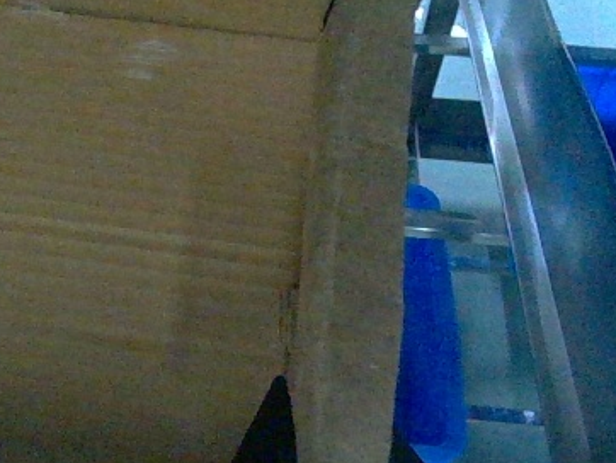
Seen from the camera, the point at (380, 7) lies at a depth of 8.6 centimeters.
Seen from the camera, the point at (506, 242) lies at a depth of 49.0 centimeters.
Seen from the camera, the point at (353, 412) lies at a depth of 7.0 centimeters.
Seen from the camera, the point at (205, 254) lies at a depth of 26.4 centimeters.
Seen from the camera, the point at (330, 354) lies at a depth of 7.0 centimeters.
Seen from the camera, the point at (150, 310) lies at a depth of 25.2 centimeters.
